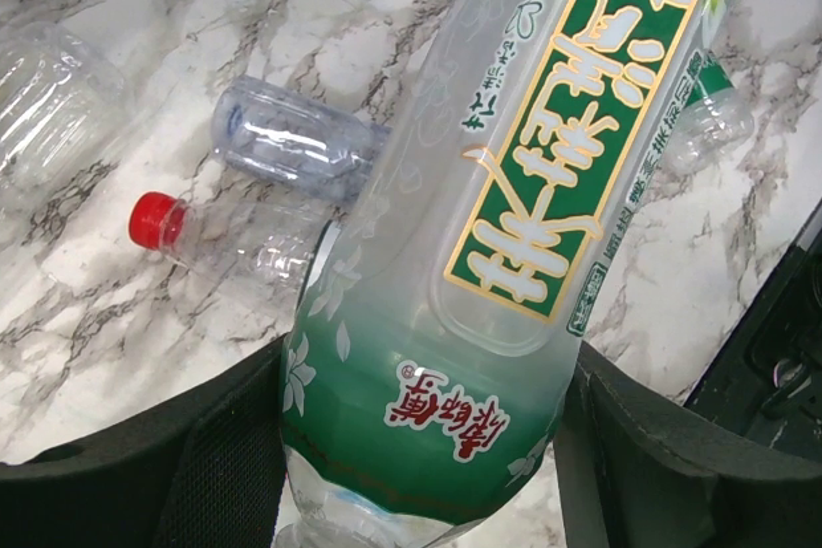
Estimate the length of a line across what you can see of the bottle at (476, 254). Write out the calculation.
Physical span ≈ 5.0 cm
Endpoints: (355, 205), (593, 301)
Span in the image = √((593 − 355)² + (301 − 205)²) = 257 px
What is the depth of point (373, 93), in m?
0.407
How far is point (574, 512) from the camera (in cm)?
11.5
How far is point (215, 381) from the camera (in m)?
0.106
